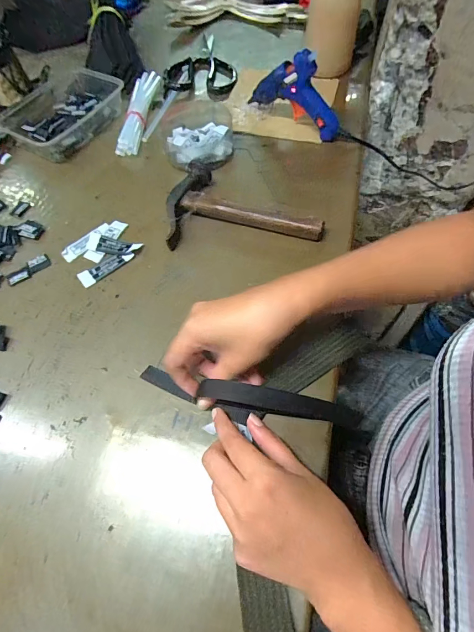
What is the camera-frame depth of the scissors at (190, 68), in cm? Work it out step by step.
Edge pixels: (163, 73), (237, 73)
Physical size across the line of sight ≈ 12.8 cm
Size in pixels = 237 - 163 = 74 px
Focal length ≈ 340 px
Depth = focal length * physical size / size in pixels = 340 * 12.8 / 74 = 58.8 cm
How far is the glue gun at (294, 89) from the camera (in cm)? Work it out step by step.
Edge pixels: (255, 87), (341, 132)
Physical size across the line of sight ≈ 12.8 cm
Size in pixels = sqrt((341 - 255)^2 + (132 - 87)^2) = 97 px
Depth = focal length * physical size / size in pixels = 340 * 12.8 / 97 = 44.9 cm
